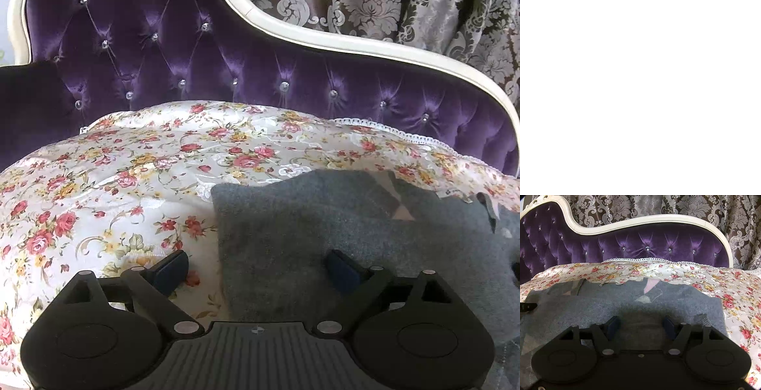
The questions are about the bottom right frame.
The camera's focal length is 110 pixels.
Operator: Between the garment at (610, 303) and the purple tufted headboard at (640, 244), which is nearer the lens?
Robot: the garment
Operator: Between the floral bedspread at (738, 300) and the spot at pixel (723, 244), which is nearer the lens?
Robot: the floral bedspread at (738, 300)
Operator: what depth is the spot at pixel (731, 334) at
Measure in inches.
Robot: 4.6in
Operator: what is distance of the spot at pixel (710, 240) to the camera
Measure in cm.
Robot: 34.6cm
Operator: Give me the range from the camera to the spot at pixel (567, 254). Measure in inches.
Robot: 17.7in
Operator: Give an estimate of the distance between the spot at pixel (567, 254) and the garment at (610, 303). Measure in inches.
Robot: 18.4in
